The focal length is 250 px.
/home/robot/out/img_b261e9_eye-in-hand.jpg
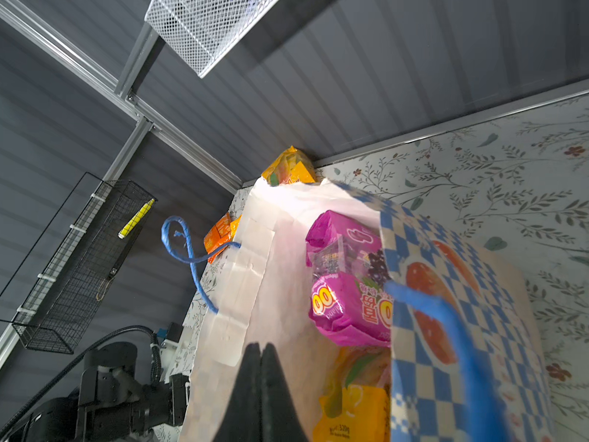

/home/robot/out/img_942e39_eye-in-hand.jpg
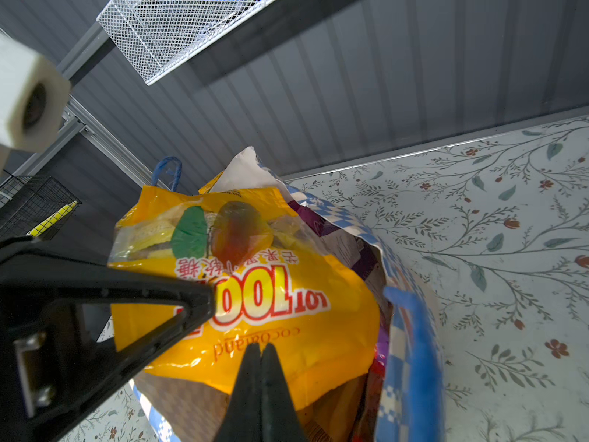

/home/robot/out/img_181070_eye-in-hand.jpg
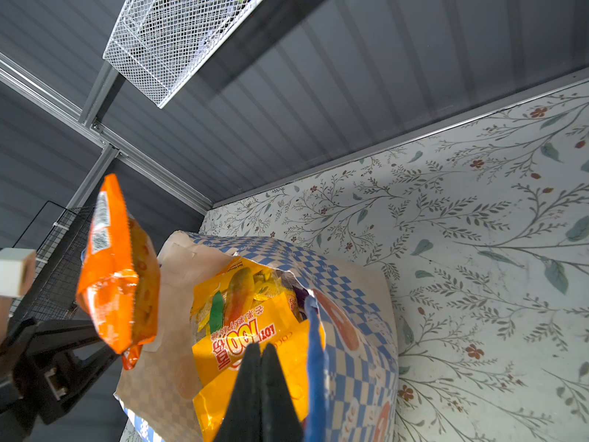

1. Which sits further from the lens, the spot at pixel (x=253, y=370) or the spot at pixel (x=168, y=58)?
The spot at pixel (x=168, y=58).
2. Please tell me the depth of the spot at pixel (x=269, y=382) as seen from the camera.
7.2 cm.
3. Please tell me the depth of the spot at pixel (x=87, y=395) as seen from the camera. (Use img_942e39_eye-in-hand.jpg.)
8.7 cm.
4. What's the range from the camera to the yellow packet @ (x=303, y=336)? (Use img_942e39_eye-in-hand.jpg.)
12.4 cm.
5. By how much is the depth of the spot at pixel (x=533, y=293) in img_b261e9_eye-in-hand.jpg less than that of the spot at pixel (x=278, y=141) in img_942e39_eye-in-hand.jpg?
30.4 cm.
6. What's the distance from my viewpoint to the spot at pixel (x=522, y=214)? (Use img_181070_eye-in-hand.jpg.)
35.0 cm.
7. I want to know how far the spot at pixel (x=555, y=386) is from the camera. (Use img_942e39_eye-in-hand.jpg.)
28.9 cm.
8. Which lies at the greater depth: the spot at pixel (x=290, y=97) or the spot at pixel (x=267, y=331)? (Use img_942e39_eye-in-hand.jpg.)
The spot at pixel (x=290, y=97).
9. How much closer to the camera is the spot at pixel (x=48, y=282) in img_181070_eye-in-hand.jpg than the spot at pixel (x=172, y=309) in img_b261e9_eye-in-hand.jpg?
21.6 cm.
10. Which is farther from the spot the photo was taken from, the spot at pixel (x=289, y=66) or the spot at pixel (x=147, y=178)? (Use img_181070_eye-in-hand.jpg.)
The spot at pixel (x=147, y=178).
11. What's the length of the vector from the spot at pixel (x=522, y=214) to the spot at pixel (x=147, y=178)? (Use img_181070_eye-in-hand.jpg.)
91.1 cm.
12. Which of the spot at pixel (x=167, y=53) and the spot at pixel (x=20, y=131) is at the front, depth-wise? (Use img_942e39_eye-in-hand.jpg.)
The spot at pixel (x=20, y=131).
